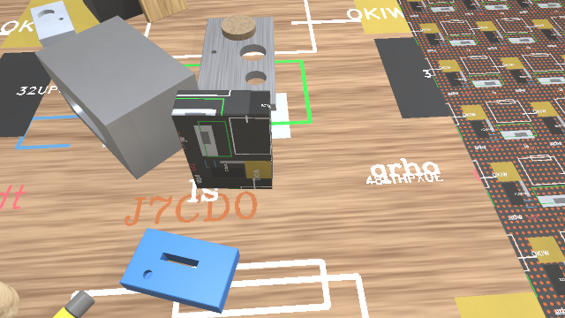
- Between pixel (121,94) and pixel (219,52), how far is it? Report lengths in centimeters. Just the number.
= 13.7
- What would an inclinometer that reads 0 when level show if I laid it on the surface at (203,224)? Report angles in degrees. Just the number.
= 0
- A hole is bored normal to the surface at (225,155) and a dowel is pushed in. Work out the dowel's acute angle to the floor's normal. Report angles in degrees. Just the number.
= 90
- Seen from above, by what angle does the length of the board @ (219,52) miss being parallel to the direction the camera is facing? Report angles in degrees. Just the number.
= 2
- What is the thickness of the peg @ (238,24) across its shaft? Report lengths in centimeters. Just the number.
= 3.6
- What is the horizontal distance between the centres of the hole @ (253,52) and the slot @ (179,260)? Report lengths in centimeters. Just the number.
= 21.8
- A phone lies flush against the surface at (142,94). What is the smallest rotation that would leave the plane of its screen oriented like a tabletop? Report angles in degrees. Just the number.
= 0
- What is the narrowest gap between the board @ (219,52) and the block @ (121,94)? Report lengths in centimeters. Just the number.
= 0.5
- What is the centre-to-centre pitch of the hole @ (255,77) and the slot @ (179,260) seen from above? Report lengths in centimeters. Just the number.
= 18.2
